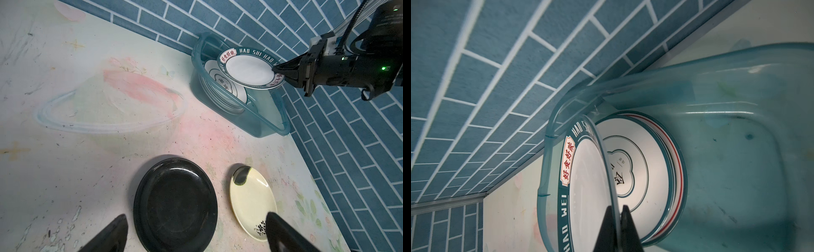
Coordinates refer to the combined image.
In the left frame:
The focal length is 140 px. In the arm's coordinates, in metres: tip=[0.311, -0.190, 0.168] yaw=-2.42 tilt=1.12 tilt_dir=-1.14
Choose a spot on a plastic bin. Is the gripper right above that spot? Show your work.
Plastic bin: pixel (240, 118)
Going straight down, the gripper lands at: (140, 229)
Error right in the image ≈ 0.239 m
Error up in the image ≈ 0.272 m
Image right, in the arm's axes = (cos(yaw), sin(yaw)) = (cos(-2.42), sin(-2.42)) = (-0.751, -0.661)
Image up, in the arm's axes = (-sin(yaw), cos(yaw)) = (0.661, -0.751)
Move = error right × image right + error up × image up = 0.239 × (-0.751, -0.661) + 0.272 × (0.661, -0.751) = (0.000, -0.362) m
Target = tip + move = (0.311, -0.190) + (0.000, -0.362) = (0.311, -0.552) m
Length of the move = √(0.000² + (-0.362)²) = 0.362 m
Lined up (within 0.02 m)? 0.362 ≥ 0.02, so no
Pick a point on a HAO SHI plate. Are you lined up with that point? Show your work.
HAO SHI plate: pixel (248, 71)
Going straight down, the gripper lands at: (140, 229)
Error right in the image ≈ 0.194 m
Error up in the image ≈ 0.348 m
Image right, in the arm's axes = (cos(yaw), sin(yaw)) = (cos(-2.42), sin(-2.42)) = (-0.751, -0.661)
Image up, in the arm's axes = (-sin(yaw), cos(yaw)) = (0.661, -0.751)
Move = error right × image right + error up × image up = 0.194 × (-0.751, -0.661) + 0.348 × (0.661, -0.751) = (0.084, -0.390) m
Target = tip + move = (0.311, -0.190) + (0.084, -0.390) = (0.395, -0.580) m
Length of the move = √(0.084² + (-0.390)²) = 0.399 m
Lined up (within 0.02 m)? 0.399 ≥ 0.02, so no
